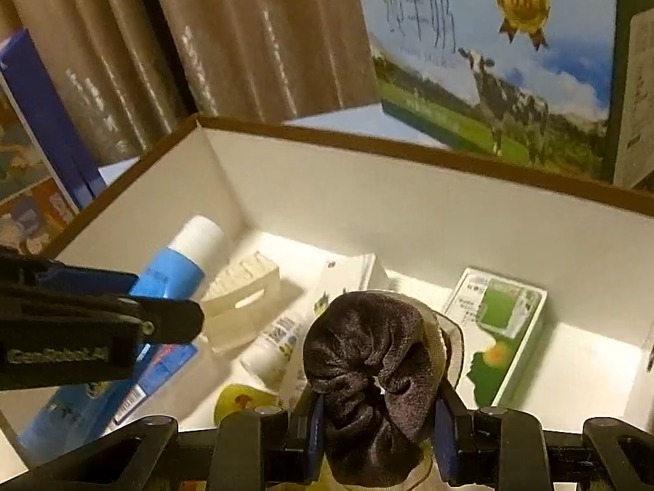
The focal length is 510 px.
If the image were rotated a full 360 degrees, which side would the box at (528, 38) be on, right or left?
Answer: Right
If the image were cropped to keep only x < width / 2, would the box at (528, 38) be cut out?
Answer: Yes
